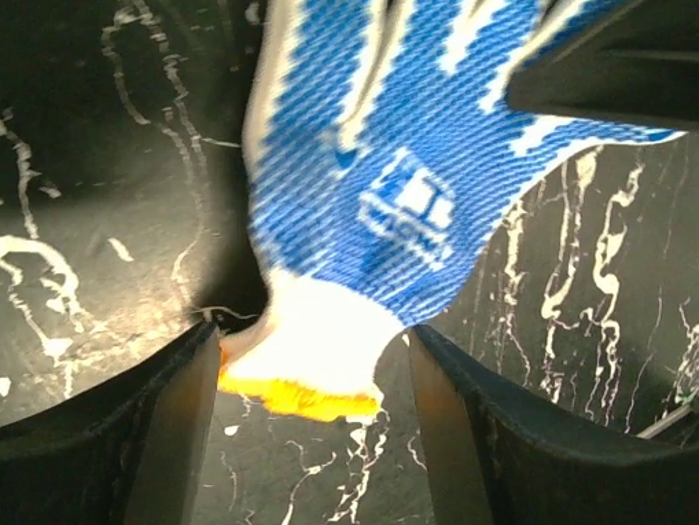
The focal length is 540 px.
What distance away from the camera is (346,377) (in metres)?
0.208

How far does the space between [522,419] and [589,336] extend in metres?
0.288

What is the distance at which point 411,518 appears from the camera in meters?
0.323

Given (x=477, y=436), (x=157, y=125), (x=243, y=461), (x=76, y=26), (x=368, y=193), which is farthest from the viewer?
(x=243, y=461)

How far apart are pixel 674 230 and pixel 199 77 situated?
307 millimetres

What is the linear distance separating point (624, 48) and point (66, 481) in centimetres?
21.3

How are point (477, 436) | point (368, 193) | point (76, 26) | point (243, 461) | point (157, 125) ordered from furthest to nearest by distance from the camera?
point (243, 461)
point (368, 193)
point (157, 125)
point (76, 26)
point (477, 436)

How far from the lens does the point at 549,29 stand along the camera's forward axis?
20.4 cm

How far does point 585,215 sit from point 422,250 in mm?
129

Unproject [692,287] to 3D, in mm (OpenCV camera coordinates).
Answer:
(238, 18, 385)

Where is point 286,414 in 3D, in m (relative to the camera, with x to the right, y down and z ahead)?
(-0.028, 0.068, 0.238)

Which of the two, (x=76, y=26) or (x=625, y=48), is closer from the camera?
(x=76, y=26)

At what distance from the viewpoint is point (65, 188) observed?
0.156 meters

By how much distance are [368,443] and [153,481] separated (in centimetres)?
19.9

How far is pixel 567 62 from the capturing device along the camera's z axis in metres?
0.202

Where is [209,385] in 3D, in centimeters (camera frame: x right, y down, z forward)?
(-3.5, 3.1, 13.4)

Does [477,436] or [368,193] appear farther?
[368,193]

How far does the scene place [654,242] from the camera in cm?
33.5

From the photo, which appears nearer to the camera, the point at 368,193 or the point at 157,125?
the point at 157,125

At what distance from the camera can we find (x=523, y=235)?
0.272m

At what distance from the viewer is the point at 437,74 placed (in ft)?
0.632

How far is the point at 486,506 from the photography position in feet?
0.271
